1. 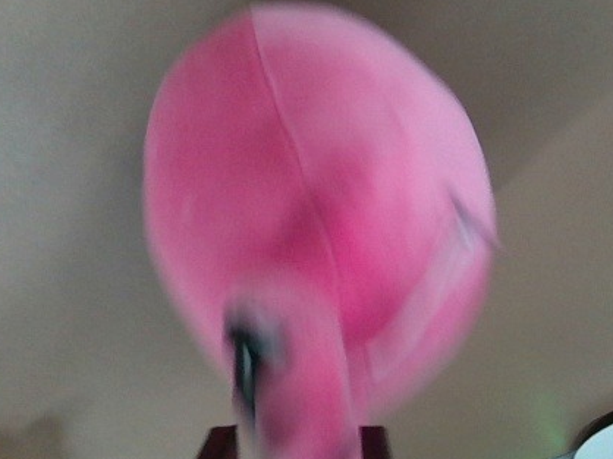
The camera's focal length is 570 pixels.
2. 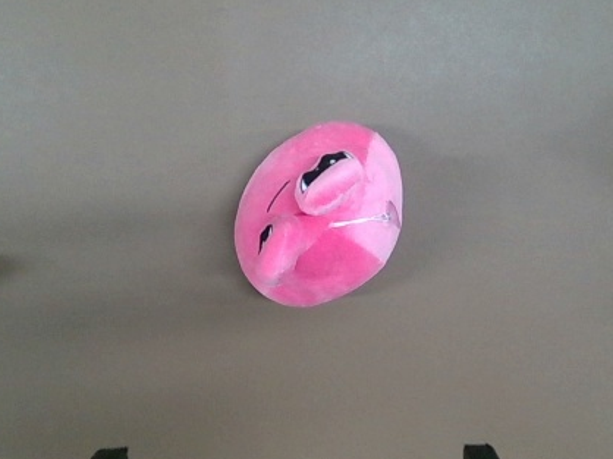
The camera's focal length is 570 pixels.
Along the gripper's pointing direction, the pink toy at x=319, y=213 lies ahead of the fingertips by 30.5 cm.
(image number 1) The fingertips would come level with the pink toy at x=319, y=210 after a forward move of 4.2 cm.
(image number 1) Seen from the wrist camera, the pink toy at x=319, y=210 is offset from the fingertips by 0.6 cm right.
